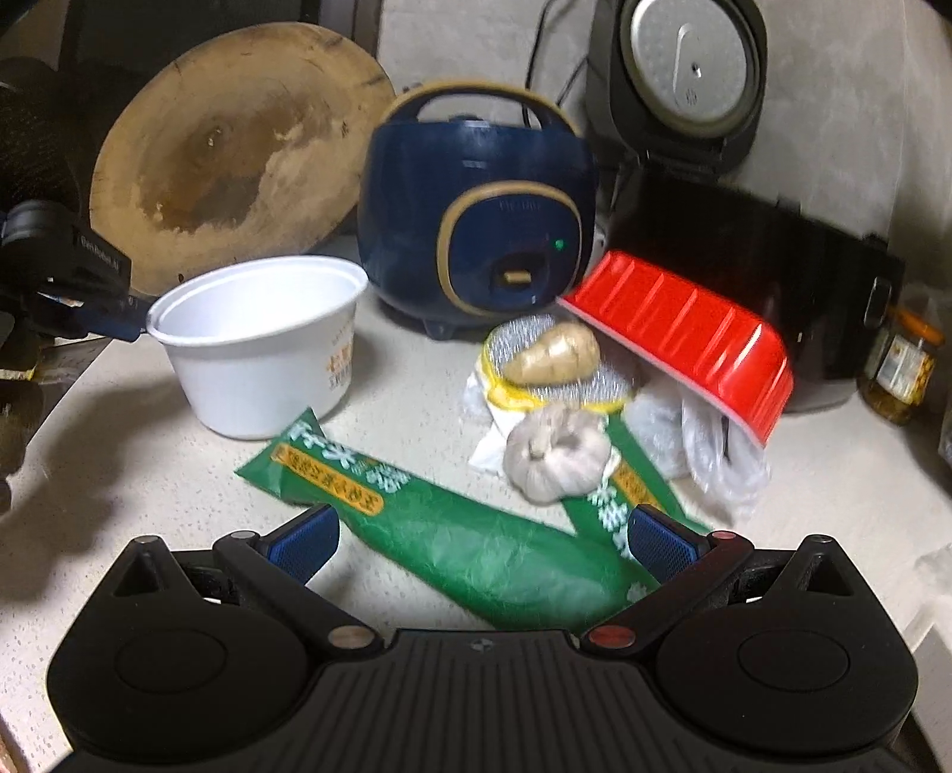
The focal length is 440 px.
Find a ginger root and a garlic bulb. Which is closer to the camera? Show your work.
Ginger root: pixel (554, 354), depth ~ 25.3 cm
Garlic bulb: pixel (557, 455), depth ~ 20.5 cm
Depths: 20.5 < 25.3
Closer: garlic bulb
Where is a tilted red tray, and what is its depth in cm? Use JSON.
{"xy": [679, 339], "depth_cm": 22.7}
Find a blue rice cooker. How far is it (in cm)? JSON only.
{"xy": [476, 209], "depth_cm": 28.5}
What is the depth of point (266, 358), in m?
0.207
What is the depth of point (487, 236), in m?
0.298
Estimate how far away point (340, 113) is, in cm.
36.9
